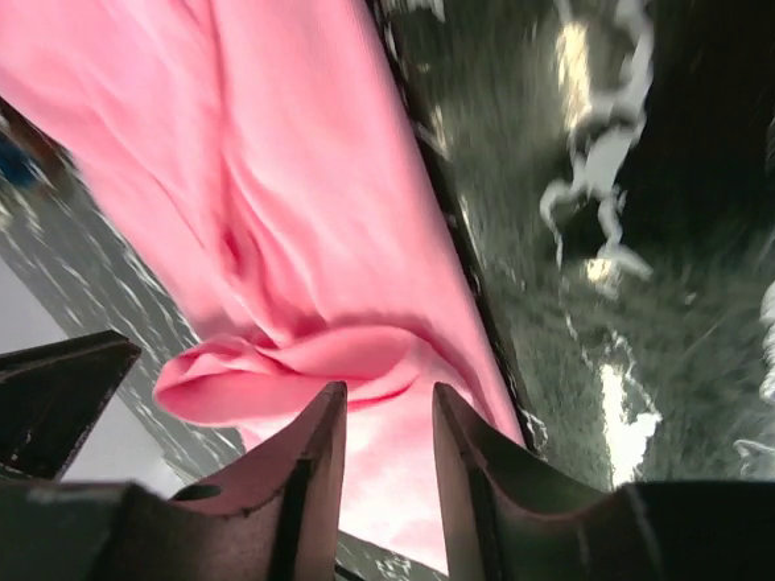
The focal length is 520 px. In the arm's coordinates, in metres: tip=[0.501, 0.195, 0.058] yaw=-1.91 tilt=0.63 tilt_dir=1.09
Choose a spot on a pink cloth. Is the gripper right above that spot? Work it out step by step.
Pink cloth: at (235, 131)
Going straight down, the gripper lands at: (462, 309)
Error right in the picture ≈ -0.087 m
Error up in the picture ≈ 0.041 m
Picture right, in the arm's axes = (cos(yaw), sin(yaw)) = (cos(-1.91), sin(-1.91)) = (-0.333, -0.943)
Picture up, in the arm's axes = (-sin(yaw), cos(yaw)) = (0.943, -0.333)
Move = error right · picture right + error up · picture up = -0.087 · (-0.333, -0.943) + 0.041 · (0.943, -0.333) = (0.068, 0.068) m
New position = tip + move = (0.501, 0.195) + (0.068, 0.068) = (0.569, 0.263) m
Distance to move = √(0.068² + 0.068²) = 0.096 m
Lined up (within 0.02 m)? 0.096 ≥ 0.02, so no
